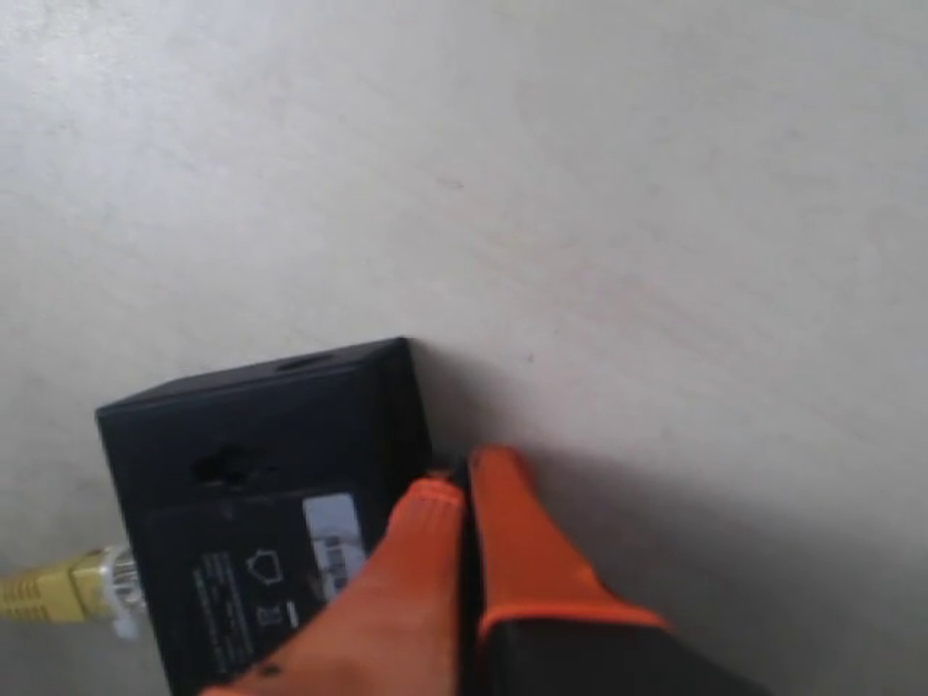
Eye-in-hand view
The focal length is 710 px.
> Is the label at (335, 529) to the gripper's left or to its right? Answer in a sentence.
For the label at (335, 529), it's left.
